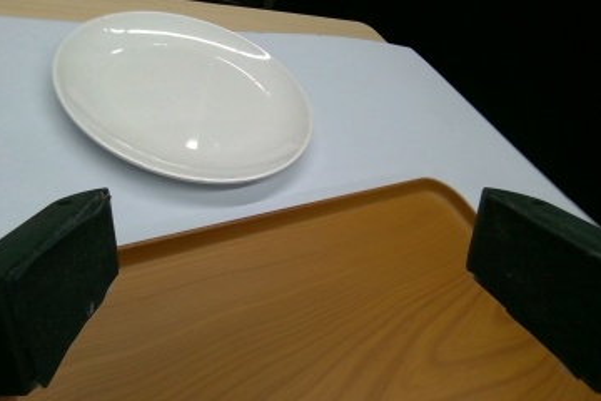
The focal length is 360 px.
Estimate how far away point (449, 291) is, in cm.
26.5
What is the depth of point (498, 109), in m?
0.810
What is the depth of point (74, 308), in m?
0.074
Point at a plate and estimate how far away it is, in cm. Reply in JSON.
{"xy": [181, 92], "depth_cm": 29.4}
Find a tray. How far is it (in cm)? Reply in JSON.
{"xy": [314, 301], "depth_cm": 22.0}
